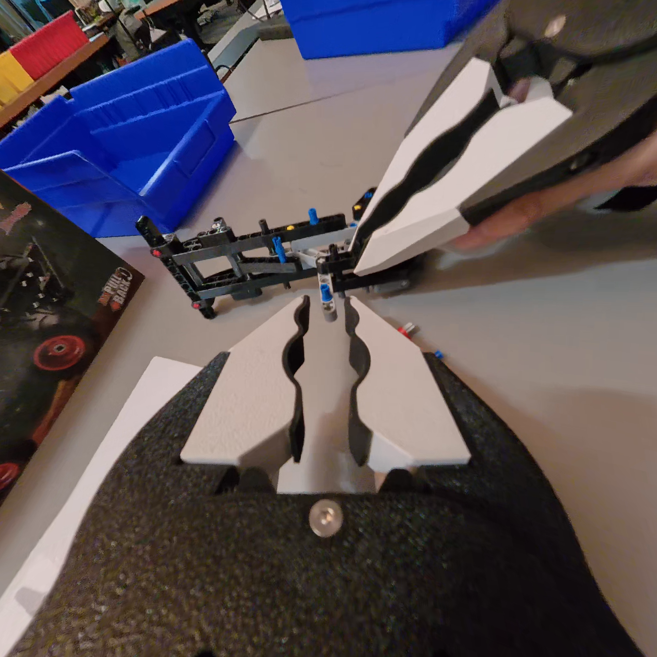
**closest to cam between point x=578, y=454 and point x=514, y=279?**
Point x=578, y=454, I think.

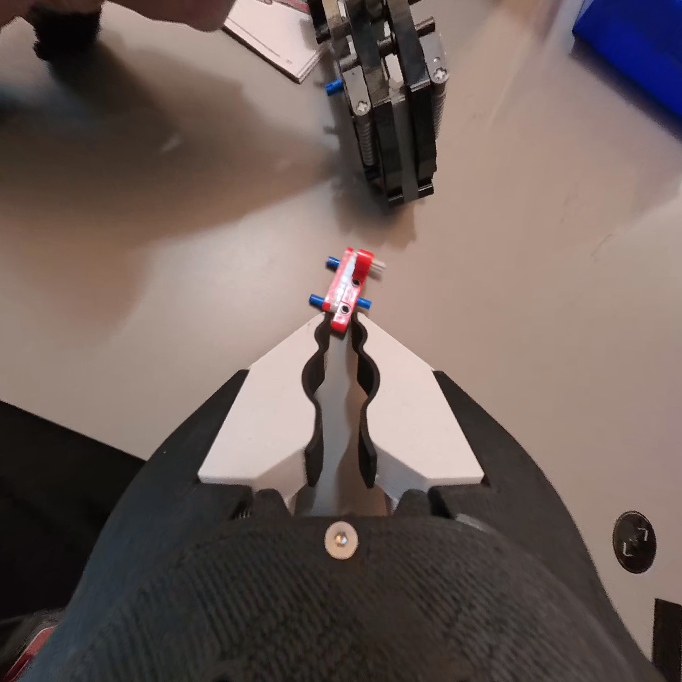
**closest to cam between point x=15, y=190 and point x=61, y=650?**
Point x=61, y=650, I think.

